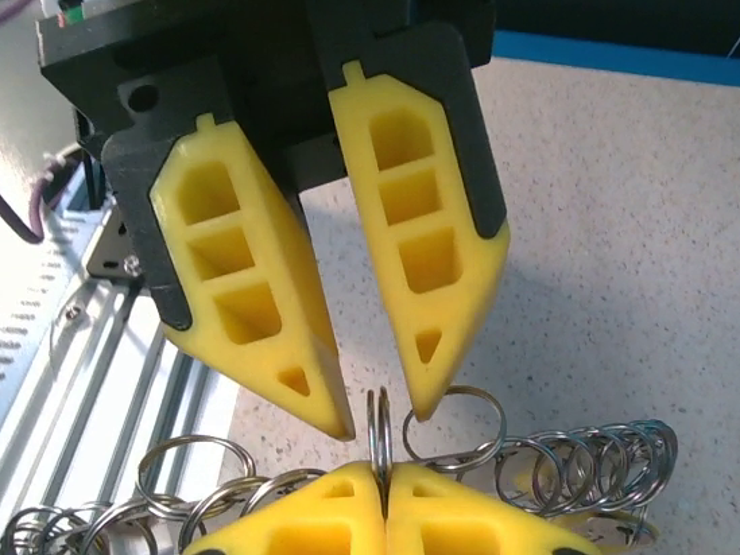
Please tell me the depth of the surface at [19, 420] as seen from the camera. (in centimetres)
Estimated at 32 centimetres.
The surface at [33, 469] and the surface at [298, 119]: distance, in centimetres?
About 28 centimetres.
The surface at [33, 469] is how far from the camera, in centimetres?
It's about 30 centimetres away.
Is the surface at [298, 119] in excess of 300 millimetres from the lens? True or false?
False
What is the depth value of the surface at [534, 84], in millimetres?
I'd estimate 554 millimetres.
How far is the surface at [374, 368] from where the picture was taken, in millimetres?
Estimated at 352 millimetres.
